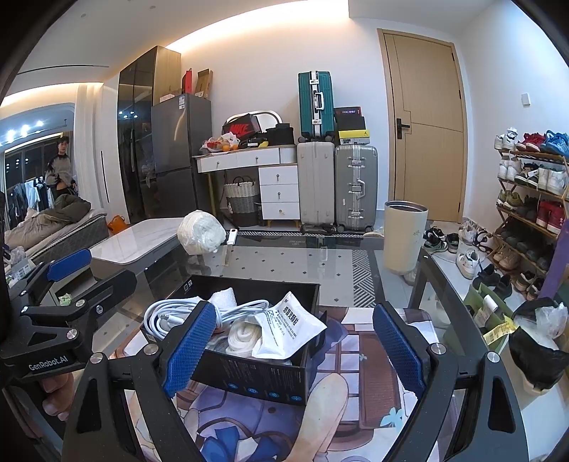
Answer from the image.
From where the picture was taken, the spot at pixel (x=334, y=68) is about 162 cm away.
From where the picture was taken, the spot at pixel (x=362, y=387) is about 19 cm away.
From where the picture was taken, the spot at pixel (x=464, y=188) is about 180 cm away.
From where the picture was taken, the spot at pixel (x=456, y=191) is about 186 cm away.
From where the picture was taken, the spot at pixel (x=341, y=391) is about 18 cm away.
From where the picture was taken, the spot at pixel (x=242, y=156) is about 174 cm away.
